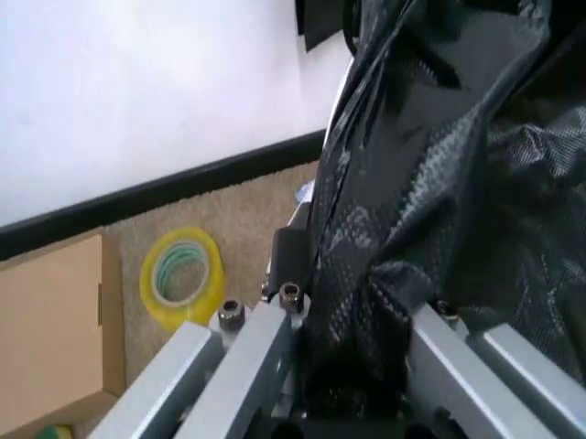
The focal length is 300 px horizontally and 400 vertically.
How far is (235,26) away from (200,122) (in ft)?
0.426

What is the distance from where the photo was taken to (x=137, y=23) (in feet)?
1.183

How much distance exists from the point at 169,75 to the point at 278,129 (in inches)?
7.69

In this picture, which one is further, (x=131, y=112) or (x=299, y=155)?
(x=299, y=155)

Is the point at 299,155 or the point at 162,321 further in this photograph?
the point at 299,155

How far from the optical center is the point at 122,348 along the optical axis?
0.432 m

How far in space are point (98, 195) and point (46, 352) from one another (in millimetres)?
204

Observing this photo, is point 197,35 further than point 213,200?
No

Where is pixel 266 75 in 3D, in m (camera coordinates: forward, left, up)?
(0.463, 0.039, 0.171)

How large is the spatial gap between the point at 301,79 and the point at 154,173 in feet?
0.915

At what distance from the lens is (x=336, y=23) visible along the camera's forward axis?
40.6 centimetres

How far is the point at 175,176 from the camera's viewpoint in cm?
52.6

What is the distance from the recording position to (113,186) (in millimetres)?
501

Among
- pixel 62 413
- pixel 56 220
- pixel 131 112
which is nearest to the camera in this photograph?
pixel 62 413

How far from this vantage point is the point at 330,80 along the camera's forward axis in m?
0.505

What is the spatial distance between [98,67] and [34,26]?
6.4 centimetres

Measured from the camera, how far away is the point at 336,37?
458 millimetres

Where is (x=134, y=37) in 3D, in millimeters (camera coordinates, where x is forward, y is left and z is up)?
(369, 198, 174)

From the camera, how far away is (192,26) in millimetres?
383

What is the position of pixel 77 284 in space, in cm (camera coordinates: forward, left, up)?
(42.4, 31.0, -6.8)

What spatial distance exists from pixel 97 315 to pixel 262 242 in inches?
10.07

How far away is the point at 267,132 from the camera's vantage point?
0.534 meters

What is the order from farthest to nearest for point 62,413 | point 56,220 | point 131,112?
point 56,220
point 131,112
point 62,413
